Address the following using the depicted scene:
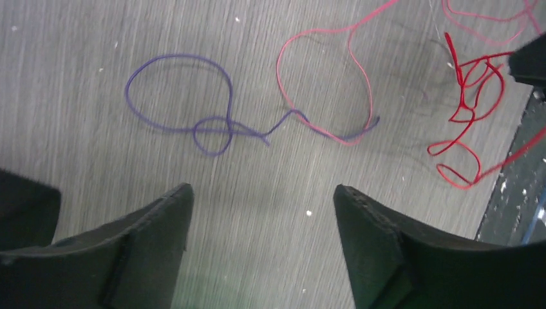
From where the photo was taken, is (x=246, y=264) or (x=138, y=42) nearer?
(x=138, y=42)

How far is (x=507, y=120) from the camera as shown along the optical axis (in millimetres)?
273

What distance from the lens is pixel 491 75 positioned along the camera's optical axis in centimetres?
26.1

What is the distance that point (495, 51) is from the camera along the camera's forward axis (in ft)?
0.841

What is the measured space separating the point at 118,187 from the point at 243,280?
0.447 ft

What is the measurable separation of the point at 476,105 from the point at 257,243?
0.805 ft

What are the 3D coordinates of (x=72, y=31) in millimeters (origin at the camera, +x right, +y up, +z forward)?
(-142, 87, 196)

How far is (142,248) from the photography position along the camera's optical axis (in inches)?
3.42

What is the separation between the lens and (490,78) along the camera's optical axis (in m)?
0.261

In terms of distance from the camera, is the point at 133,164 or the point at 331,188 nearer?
the point at 133,164

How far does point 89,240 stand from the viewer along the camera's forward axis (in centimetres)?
7.4

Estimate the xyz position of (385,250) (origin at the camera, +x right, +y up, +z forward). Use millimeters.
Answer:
(35, -30, 87)

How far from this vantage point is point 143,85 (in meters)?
0.211

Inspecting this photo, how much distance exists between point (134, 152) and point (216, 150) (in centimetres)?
6.3

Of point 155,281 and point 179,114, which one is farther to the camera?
point 179,114

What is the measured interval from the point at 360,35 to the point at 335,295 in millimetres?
245

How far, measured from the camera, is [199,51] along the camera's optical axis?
213 mm
